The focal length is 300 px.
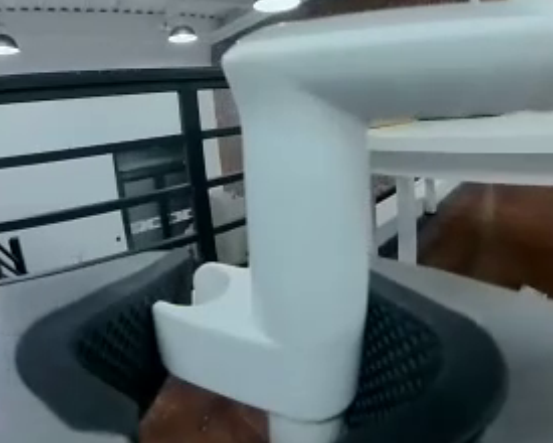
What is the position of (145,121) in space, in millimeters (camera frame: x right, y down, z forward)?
(-2658, -1871, 5608)

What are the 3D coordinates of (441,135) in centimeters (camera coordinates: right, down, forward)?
(24.8, -11.2, 41.6)

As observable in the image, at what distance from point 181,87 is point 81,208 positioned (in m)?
0.497

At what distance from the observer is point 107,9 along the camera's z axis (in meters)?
4.281

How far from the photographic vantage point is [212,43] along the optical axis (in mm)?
5893

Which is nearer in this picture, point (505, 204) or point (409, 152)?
point (409, 152)

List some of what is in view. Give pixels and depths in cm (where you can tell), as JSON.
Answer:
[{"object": "black railing", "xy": [7, 129], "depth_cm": 407.0}, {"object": "dustpan handle", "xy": [304, 182]}]

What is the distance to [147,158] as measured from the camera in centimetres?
605.8

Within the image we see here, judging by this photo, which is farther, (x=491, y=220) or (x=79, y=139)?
(x=79, y=139)

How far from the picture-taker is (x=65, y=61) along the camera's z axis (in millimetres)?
4287

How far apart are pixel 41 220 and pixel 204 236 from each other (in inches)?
20.97

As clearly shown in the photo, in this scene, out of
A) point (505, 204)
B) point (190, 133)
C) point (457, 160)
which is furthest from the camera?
point (505, 204)

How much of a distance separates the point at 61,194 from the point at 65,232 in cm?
74.7

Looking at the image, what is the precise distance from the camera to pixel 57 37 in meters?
4.033

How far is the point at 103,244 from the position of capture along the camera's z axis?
5834mm

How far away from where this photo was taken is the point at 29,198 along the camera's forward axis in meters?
4.644

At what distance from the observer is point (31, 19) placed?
3620mm

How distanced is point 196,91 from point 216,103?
600.7 cm
